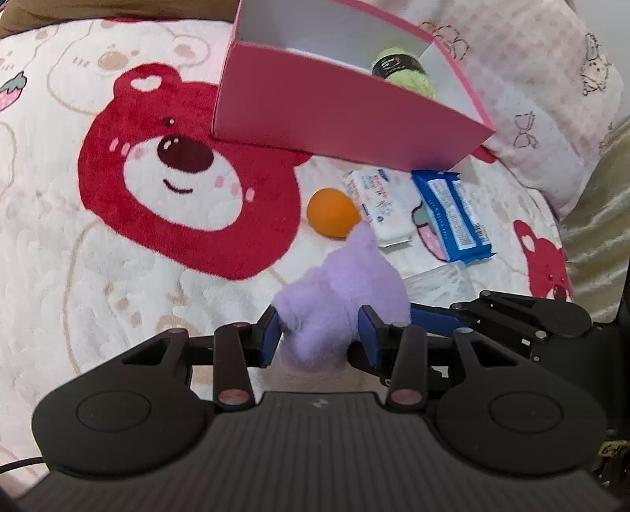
Locate a pink box with one point.
(334, 115)
what depth is pixel (336, 127) at
A rough figure will do. Say it as you would aloud.
twenty-five centimetres
Give the pixel coordinates of the purple plush toy.
(338, 298)
Give the pixel coordinates of a pillow.
(551, 117)
